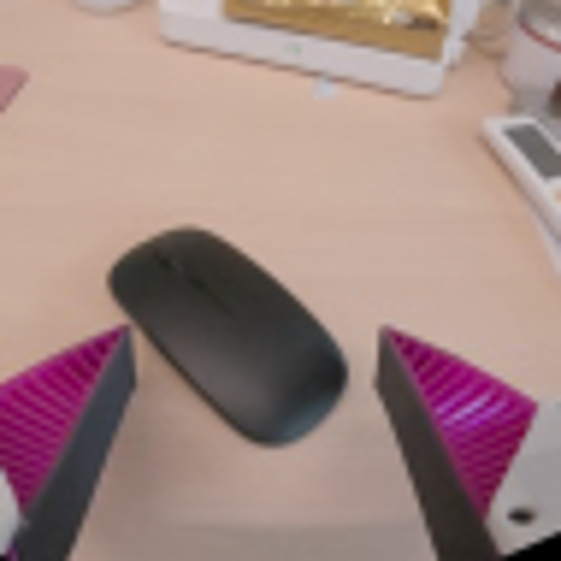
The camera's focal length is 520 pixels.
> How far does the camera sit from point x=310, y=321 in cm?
Its depth is about 20.6 centimetres.
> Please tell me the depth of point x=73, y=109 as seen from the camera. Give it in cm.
About 29.9 centimetres from the camera.
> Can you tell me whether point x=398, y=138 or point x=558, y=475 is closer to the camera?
It looks like point x=558, y=475 is nearer.
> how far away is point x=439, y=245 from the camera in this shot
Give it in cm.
Roughly 26.9 centimetres from the viewpoint.
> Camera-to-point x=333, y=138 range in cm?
I'd say 31.2 centimetres.
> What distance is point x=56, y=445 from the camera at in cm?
Its depth is about 10.2 centimetres.
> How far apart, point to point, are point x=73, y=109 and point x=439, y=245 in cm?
It comes to 23.8 centimetres.
